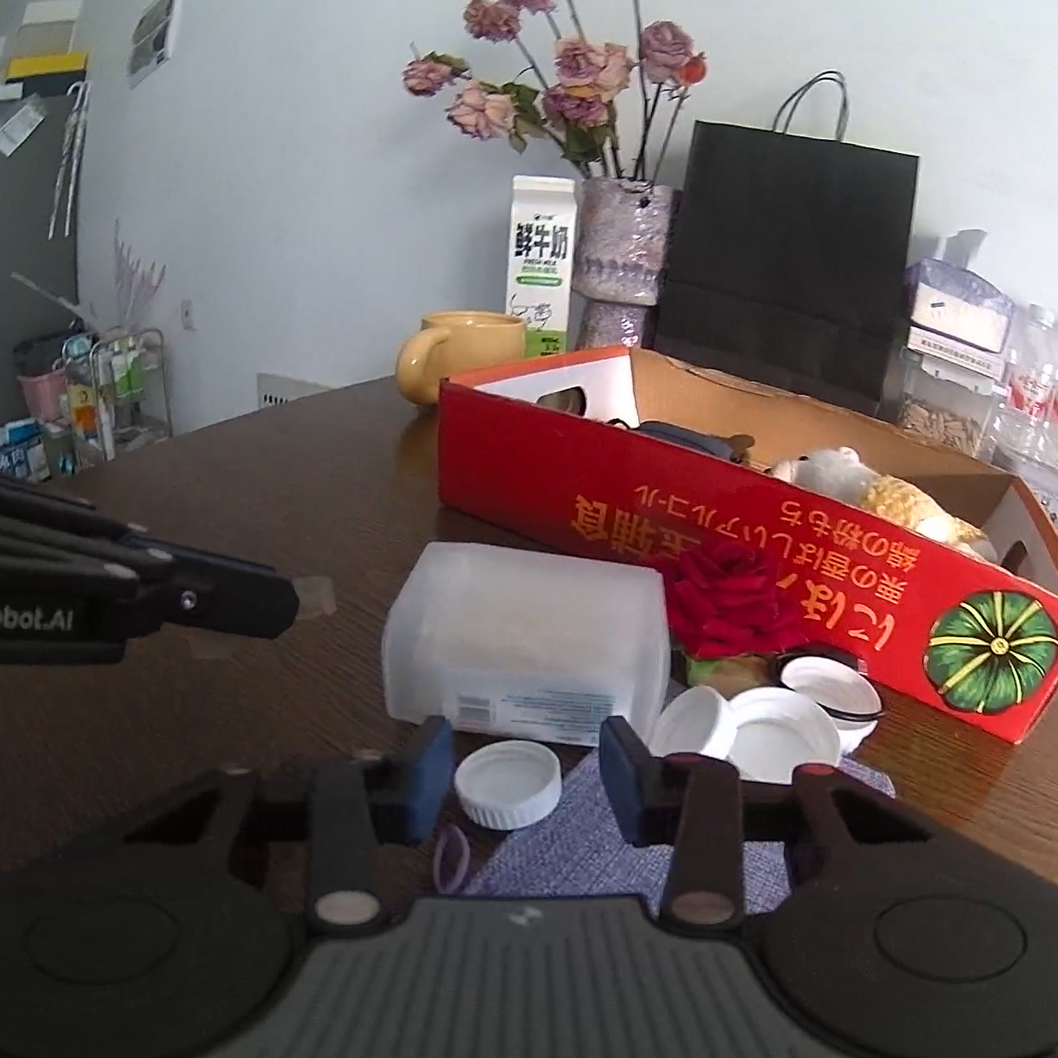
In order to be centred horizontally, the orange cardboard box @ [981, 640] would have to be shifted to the left.
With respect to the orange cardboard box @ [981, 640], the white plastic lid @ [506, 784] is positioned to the left in the frame.
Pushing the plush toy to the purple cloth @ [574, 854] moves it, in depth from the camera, closer
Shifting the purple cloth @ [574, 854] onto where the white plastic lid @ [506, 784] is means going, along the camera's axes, 18 millimetres to the left, 16 millimetres up and 14 millimetres forward.
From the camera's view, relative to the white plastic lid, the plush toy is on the right.
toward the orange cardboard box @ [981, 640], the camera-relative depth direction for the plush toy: closer
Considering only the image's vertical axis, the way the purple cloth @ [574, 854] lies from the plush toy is down.
